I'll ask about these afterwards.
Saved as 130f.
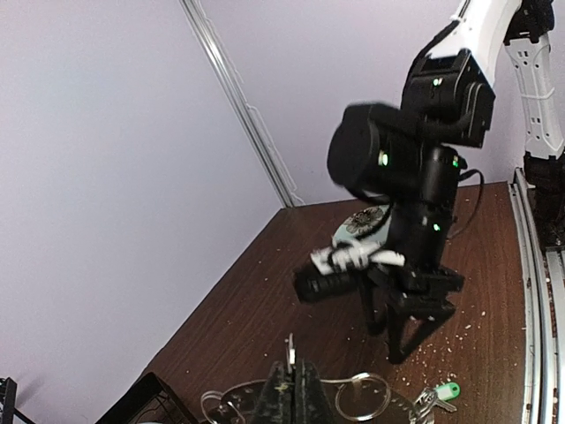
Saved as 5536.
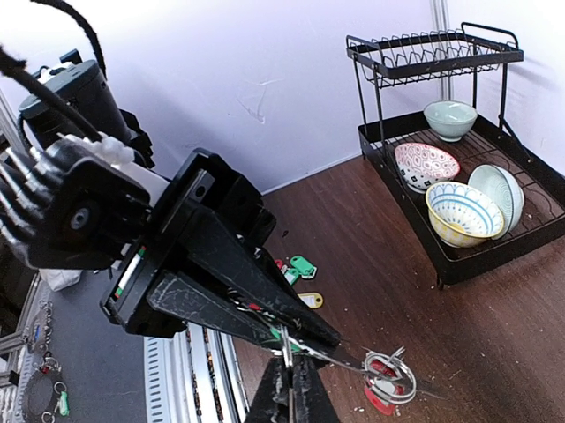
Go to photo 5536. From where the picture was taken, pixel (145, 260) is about 0.127 m away.
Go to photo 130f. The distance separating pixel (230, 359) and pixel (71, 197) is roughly 0.462 m.
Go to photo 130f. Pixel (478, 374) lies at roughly 0.293 m from the camera.
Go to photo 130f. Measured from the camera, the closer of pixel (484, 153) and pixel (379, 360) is pixel (379, 360).
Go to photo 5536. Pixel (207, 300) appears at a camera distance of 0.116 m.
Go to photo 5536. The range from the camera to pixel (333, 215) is 0.541 m.
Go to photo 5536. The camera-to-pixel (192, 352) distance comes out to 0.396 m.
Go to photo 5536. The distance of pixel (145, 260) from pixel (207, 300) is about 0.037 m.
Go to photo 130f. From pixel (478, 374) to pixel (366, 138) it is 0.330 m.
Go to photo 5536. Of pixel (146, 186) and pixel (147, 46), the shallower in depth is pixel (146, 186).
